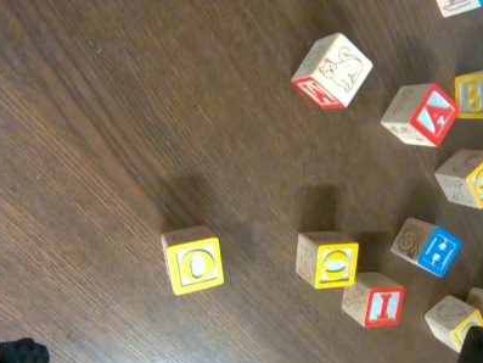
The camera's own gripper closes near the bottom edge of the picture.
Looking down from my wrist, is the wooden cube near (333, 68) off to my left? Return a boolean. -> false
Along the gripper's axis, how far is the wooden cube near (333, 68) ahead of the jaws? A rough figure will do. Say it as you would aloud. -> seventeen centimetres
